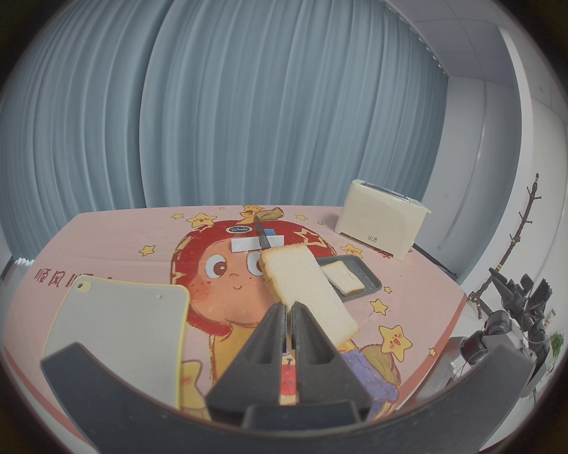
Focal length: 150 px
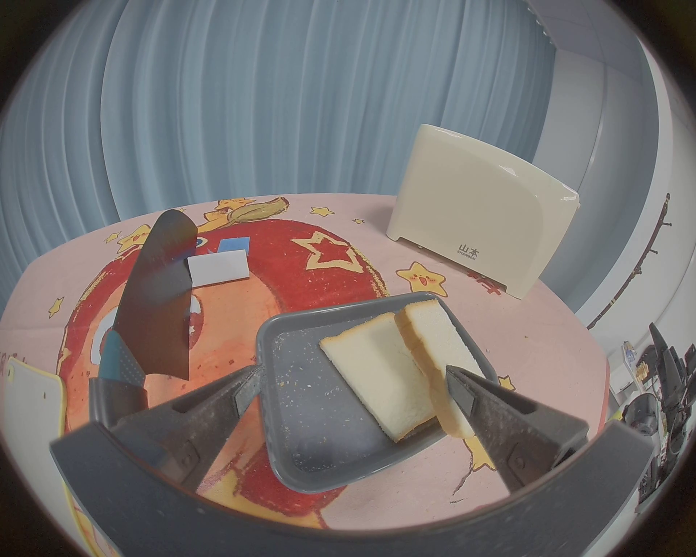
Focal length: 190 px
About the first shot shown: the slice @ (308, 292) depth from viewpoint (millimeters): 90
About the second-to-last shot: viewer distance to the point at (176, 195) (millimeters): 843
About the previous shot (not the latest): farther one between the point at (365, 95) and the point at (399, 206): point at (365, 95)
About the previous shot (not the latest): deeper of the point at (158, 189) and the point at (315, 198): point at (315, 198)
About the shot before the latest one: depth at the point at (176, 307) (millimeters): 176
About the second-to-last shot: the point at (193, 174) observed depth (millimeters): 861
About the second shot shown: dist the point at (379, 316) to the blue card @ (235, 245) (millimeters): 185
